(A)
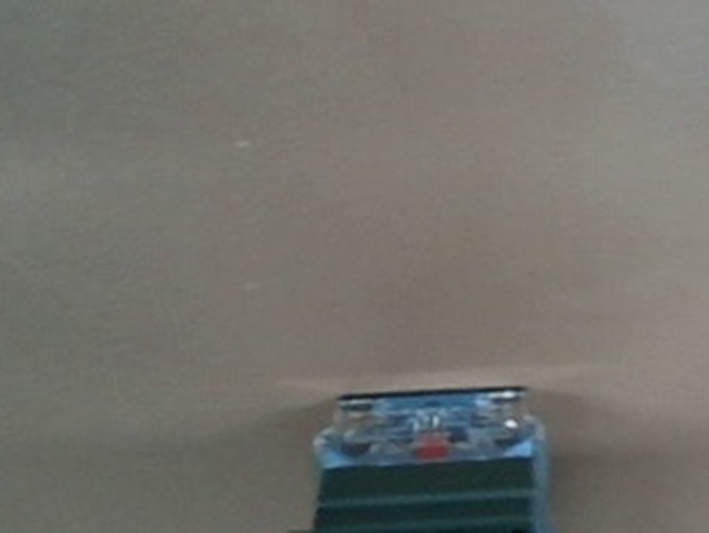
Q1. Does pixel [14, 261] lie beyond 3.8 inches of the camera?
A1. yes

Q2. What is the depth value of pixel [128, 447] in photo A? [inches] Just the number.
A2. 7.5

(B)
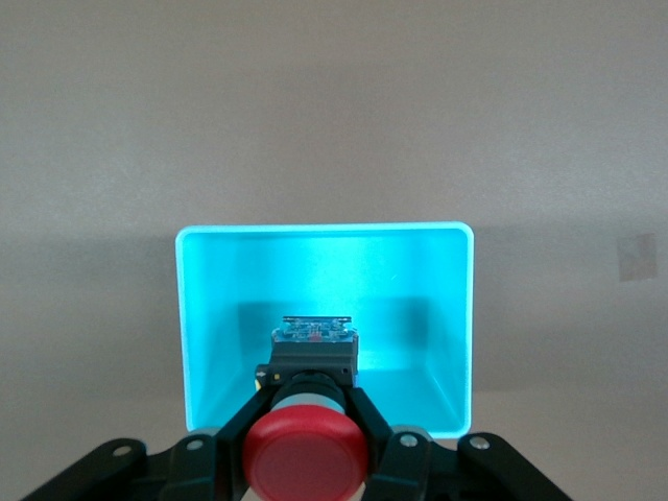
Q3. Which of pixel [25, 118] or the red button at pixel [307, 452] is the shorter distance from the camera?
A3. red button at pixel [307, 452]

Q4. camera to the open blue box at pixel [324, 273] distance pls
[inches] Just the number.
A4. 10.5

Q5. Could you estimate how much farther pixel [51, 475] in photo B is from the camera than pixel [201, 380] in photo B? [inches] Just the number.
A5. 2.6

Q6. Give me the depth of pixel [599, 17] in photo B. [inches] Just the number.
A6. 9.7

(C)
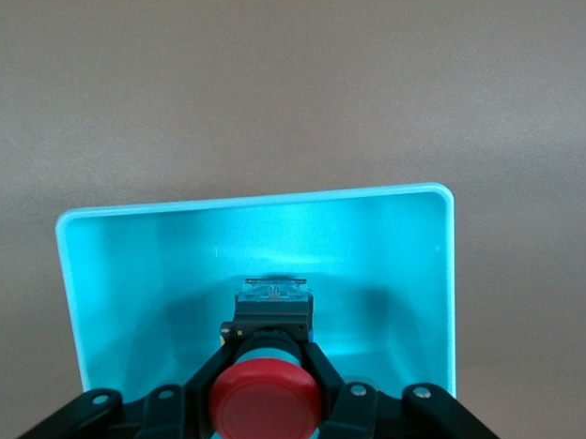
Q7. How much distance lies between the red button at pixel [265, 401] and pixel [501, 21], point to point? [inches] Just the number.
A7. 8.4

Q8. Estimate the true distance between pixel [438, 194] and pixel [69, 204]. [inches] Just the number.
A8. 7.4

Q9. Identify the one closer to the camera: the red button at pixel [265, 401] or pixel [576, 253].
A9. red button at pixel [265, 401]

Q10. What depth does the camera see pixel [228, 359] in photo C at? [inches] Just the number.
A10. 5.7

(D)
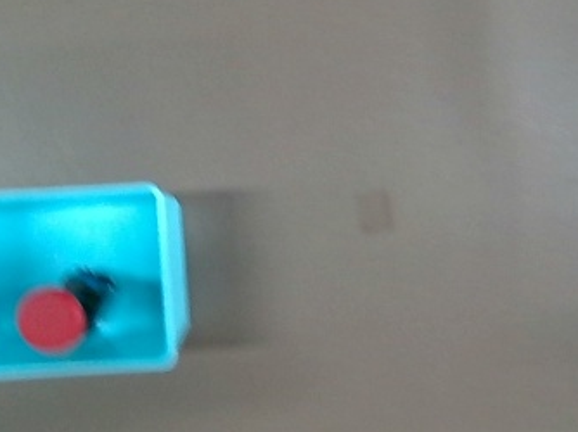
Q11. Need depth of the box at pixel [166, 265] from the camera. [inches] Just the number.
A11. 16.2

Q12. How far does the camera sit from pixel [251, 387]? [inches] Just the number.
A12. 18.8

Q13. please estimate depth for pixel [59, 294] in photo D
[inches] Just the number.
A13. 15.8

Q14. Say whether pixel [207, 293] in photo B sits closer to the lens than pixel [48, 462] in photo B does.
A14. yes

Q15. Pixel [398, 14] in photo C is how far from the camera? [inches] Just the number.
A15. 7.4

